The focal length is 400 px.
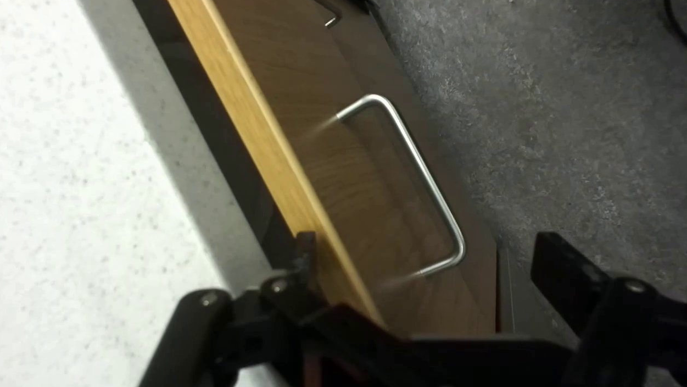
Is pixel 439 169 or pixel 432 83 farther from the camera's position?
pixel 432 83

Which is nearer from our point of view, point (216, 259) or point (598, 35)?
point (216, 259)

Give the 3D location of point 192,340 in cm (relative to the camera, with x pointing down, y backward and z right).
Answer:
(3.4, -9.3, -3.5)

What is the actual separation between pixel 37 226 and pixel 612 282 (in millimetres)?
213

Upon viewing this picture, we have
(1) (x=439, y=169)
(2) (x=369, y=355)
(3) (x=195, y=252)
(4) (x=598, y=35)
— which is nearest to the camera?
(2) (x=369, y=355)

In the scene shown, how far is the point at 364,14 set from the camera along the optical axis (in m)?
0.72

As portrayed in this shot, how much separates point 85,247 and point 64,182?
0.088 feet

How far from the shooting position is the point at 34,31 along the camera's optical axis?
0.491 feet

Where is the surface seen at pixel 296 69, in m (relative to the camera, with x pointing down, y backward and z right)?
(-0.062, -0.203, -0.024)

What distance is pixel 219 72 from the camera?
0.549ft

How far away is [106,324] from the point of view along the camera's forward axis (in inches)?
6.45

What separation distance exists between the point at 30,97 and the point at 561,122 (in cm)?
89.0

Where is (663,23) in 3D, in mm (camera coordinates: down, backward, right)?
(-314, -750, 594)

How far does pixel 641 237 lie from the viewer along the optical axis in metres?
0.81

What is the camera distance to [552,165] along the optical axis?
848 millimetres

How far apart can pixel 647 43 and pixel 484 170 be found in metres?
0.37

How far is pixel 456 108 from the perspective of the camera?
898mm

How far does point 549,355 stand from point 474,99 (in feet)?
2.83

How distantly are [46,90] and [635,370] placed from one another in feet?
0.65

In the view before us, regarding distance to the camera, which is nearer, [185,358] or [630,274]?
[185,358]

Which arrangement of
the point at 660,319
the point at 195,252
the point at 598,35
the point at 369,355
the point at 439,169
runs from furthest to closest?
the point at 598,35 → the point at 439,169 → the point at 195,252 → the point at 660,319 → the point at 369,355

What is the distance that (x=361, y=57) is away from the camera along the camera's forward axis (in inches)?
21.44

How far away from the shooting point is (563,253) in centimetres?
13.7
